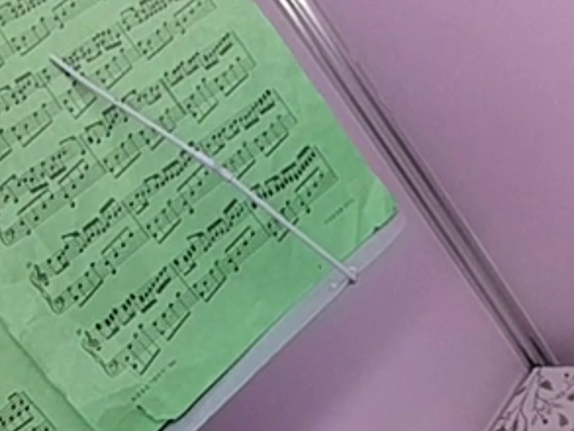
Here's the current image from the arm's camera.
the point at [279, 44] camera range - 36.8 cm.
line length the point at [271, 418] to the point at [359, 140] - 37.9 cm.
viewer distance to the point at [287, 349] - 77.6 cm.
